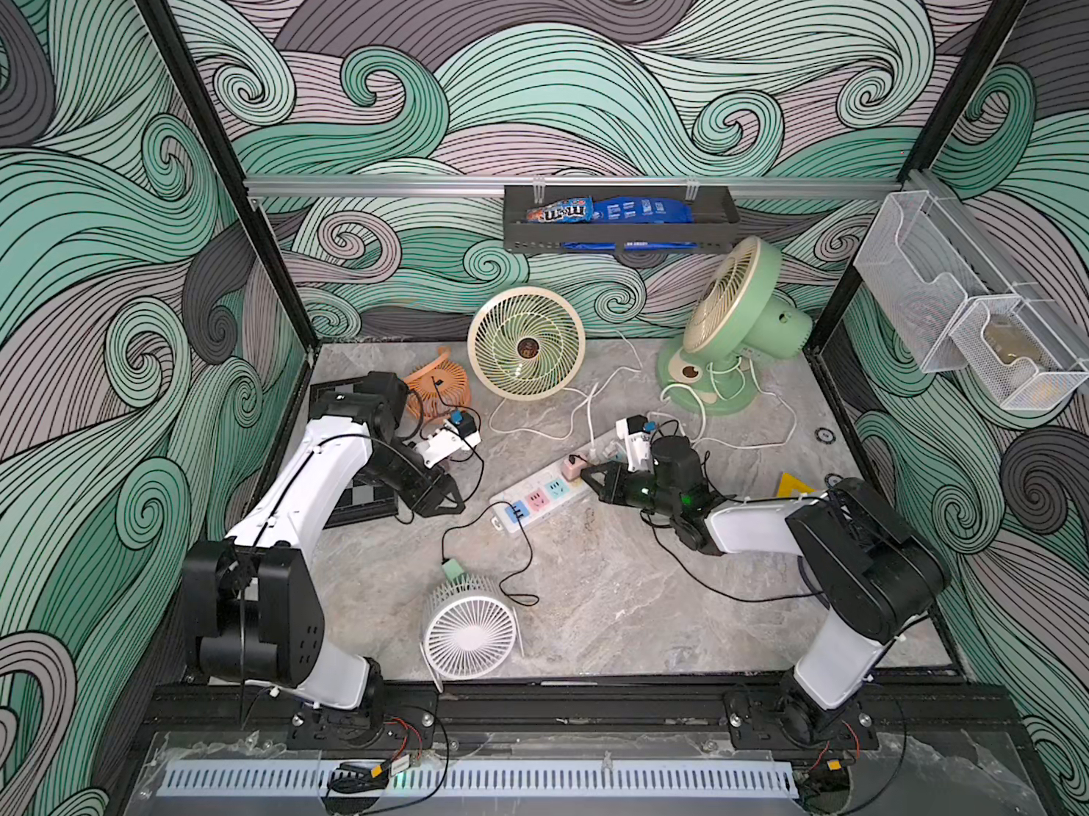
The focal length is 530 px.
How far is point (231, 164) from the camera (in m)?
0.93
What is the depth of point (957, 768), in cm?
70.8
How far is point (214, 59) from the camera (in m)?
0.83
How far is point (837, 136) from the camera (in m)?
0.92
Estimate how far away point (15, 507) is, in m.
0.57
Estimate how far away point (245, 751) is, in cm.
72.1
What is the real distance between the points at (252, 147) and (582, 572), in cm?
92.7
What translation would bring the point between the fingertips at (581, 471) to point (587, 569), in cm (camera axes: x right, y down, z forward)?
0.8, 15.9, -2.7
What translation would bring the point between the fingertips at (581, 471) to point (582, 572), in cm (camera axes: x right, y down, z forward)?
-0.1, 16.2, -3.1
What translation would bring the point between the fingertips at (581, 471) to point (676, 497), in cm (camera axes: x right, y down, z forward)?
11.7, 0.6, -18.1
